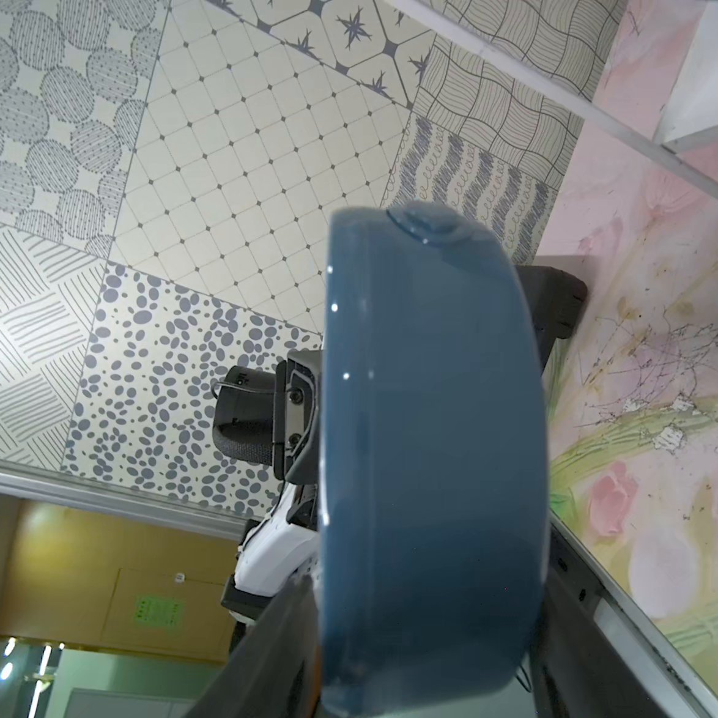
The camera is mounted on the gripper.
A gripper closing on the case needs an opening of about 1.7 inches.
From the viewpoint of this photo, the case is 2.9 inches away.
